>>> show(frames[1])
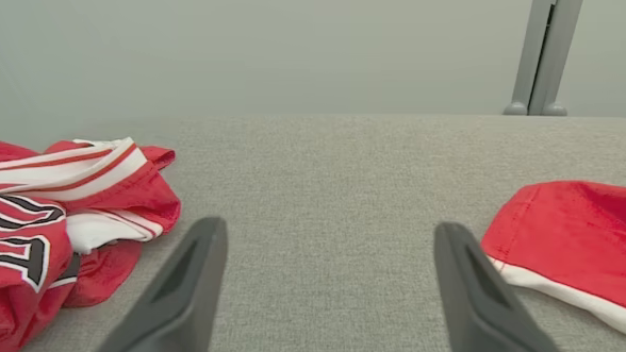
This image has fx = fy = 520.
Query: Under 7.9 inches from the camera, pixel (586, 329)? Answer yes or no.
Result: no
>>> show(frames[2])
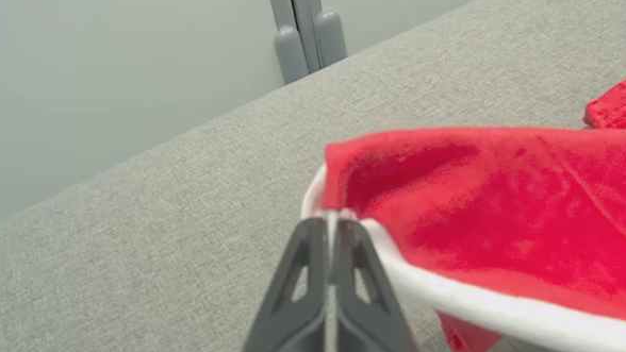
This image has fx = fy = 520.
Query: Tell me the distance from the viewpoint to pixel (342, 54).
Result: 32 inches
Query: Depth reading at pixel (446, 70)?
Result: 14 inches
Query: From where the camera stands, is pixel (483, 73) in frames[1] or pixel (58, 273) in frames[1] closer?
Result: pixel (58, 273) in frames[1]
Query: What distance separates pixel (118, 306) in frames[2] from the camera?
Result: 10 inches
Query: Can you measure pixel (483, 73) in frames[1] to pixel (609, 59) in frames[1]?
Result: 8 inches
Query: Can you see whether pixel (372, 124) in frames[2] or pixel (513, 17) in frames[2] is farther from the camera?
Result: pixel (513, 17) in frames[2]
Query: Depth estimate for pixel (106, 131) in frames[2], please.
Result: 27 inches
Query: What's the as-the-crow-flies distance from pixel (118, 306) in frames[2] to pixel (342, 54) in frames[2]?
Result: 25 inches
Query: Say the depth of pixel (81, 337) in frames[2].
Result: 10 inches
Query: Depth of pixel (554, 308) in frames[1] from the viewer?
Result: 11 inches
